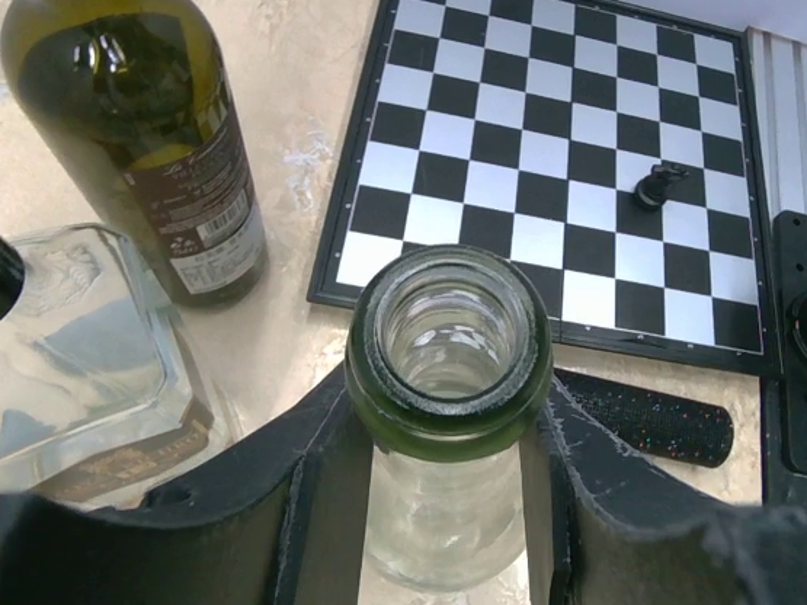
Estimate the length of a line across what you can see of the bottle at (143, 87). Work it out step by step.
Real size ≈ 7.3 cm
Edge pixels: (53, 150), (214, 38)
Size in pixels = √((214 − 53)² + (150 − 38)²) = 196 px
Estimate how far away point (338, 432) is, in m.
0.099
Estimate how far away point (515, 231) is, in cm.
42.2
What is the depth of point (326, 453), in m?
0.092
